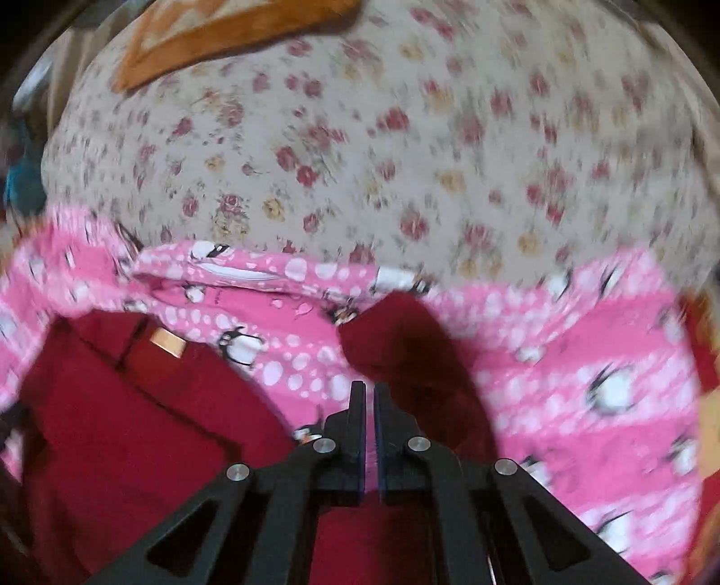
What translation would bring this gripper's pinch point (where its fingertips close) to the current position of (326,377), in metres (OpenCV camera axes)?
(-0.033, 0.016, 0.112)

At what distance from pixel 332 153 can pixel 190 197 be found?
178 millimetres

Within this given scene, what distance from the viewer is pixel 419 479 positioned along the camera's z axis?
67mm

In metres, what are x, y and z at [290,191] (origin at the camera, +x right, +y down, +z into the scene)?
(-0.072, -0.127, 0.251)

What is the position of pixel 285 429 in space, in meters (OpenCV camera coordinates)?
(-0.062, 0.088, 0.204)

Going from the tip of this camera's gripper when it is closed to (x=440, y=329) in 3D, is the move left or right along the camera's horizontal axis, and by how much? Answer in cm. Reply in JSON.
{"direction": "right", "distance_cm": 6.7}

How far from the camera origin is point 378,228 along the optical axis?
254 mm

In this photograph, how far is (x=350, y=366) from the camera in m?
0.246

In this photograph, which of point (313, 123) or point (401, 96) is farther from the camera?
point (313, 123)

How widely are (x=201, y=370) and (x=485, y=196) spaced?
1.040ft

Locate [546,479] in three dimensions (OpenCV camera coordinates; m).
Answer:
(0.158, 0.138, 0.170)

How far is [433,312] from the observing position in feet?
0.789

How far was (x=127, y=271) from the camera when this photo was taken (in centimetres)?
23.4

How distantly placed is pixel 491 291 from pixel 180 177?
37.4 cm

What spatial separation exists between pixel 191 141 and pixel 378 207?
0.802 ft

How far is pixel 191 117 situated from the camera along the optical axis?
0.221m

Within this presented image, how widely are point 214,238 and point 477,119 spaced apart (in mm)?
307

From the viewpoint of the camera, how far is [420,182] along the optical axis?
0.237 metres

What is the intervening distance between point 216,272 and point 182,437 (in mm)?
150

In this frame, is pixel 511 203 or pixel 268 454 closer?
pixel 268 454

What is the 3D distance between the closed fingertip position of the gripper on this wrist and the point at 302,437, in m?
0.104

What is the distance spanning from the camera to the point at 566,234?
0.230m

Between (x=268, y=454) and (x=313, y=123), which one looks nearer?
(x=268, y=454)

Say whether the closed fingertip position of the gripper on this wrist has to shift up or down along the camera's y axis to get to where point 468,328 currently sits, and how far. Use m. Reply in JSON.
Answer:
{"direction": "up", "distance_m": 0.027}

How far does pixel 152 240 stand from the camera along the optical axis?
0.284 meters
